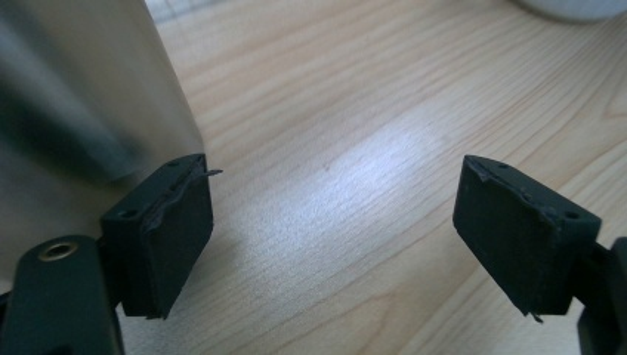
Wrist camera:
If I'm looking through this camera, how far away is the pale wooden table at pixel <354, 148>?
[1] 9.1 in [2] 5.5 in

2

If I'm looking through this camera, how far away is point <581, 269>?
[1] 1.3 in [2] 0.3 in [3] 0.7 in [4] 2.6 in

4

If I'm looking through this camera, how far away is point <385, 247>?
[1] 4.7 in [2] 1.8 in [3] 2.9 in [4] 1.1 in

1

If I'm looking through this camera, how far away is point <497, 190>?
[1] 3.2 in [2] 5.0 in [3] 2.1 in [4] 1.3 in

1

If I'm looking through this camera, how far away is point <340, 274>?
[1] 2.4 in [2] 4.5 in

2

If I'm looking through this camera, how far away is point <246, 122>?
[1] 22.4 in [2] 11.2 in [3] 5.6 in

3

